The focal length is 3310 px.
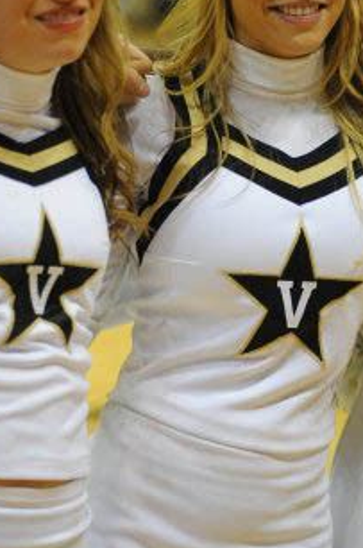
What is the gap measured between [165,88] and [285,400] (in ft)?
1.68

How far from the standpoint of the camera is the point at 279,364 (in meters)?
4.79

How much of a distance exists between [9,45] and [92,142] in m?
0.27

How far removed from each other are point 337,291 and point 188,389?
26 cm

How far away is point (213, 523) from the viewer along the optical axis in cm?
469

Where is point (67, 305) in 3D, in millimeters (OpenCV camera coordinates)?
(-154, 42, 4446)

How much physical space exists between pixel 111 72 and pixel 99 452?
57 cm

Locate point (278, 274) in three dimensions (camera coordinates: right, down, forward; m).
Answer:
(0.14, 0.00, 4.71)

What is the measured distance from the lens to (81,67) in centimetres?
468

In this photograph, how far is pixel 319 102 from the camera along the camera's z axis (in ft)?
16.4

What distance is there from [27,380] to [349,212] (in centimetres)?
69

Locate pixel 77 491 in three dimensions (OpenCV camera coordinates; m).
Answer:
(-0.14, 0.29, 4.42)

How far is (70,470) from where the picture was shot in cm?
437

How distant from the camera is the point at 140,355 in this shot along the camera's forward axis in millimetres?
4853

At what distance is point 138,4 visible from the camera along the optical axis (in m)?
19.0

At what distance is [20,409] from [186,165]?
64 cm

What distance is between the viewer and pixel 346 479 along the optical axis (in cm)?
523

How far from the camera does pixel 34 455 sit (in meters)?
4.30
